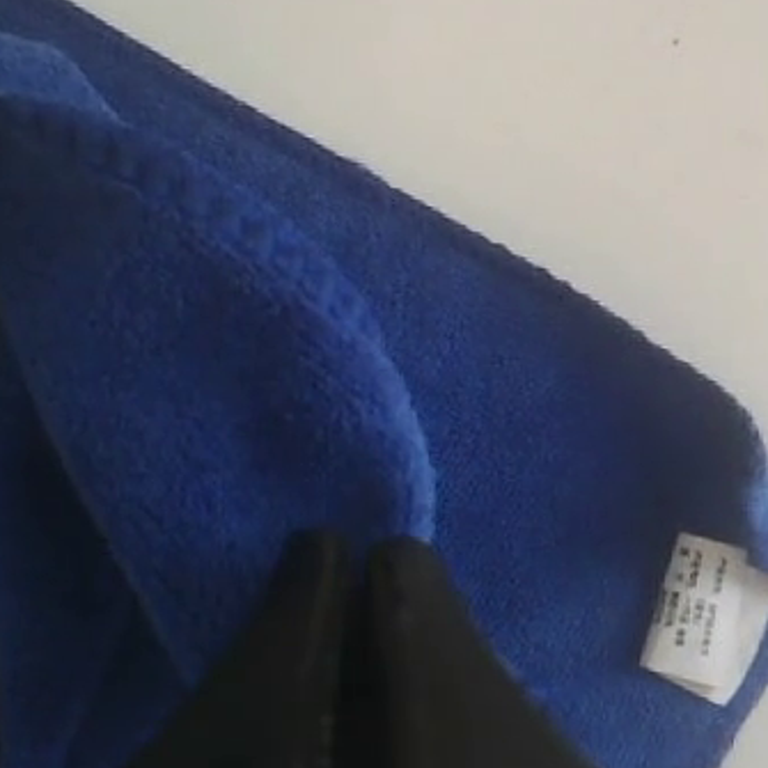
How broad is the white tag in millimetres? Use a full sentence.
The physical width of the white tag comes out to 19 mm.
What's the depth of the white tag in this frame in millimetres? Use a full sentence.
The distance from the camera to the white tag comes out to 199 mm.
